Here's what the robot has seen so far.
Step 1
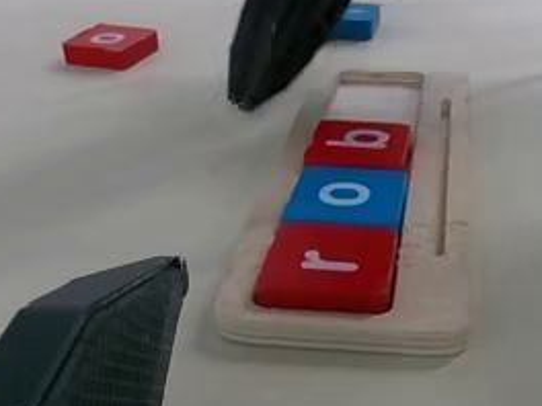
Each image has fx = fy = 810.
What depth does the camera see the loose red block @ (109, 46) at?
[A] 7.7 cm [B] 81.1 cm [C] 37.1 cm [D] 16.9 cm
[C]
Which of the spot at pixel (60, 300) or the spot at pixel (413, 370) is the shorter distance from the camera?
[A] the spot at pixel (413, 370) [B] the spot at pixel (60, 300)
[B]
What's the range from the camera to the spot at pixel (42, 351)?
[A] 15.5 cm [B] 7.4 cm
[B]
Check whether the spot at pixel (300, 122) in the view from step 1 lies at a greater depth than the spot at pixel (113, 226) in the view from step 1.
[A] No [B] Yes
[B]
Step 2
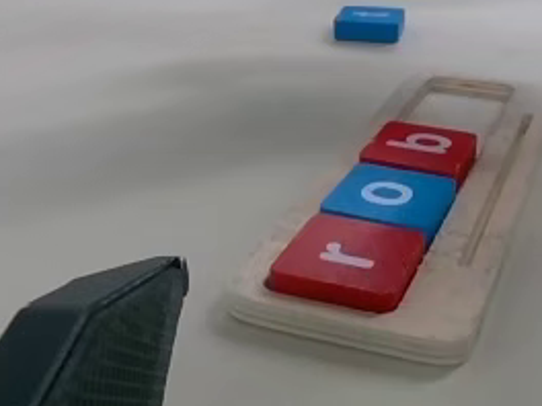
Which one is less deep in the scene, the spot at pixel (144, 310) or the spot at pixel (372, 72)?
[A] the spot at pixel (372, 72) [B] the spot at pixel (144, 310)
[B]
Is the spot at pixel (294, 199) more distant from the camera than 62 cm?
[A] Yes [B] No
[B]
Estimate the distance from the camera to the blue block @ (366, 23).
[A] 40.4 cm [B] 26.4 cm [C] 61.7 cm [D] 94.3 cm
[A]
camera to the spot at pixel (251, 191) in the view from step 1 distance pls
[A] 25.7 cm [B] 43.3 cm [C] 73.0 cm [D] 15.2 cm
[A]
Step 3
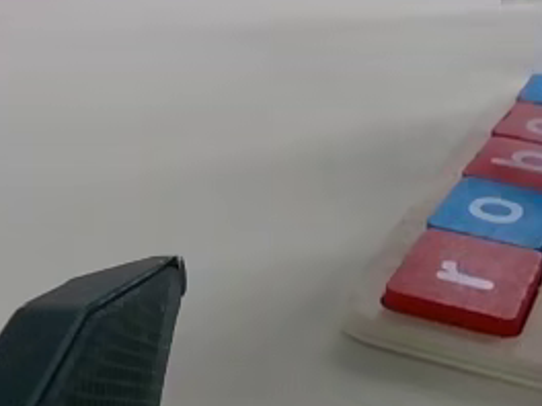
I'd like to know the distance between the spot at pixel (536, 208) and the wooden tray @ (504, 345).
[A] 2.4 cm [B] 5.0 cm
[B]
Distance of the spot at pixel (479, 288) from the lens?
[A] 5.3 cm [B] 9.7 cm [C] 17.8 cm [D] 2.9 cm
[C]
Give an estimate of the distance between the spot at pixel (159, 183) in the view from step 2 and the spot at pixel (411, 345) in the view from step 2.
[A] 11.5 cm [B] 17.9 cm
[A]
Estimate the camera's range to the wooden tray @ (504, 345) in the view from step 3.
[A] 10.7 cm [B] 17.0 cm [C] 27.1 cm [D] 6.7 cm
[B]
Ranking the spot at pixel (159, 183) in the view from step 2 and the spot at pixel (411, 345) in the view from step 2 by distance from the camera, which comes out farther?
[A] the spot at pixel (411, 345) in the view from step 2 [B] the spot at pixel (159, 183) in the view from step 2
[B]
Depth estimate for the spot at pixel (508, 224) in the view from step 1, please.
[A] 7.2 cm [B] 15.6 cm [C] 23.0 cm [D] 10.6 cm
[C]
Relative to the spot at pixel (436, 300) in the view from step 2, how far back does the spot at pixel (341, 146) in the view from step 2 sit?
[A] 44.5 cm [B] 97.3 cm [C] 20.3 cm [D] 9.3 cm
[D]
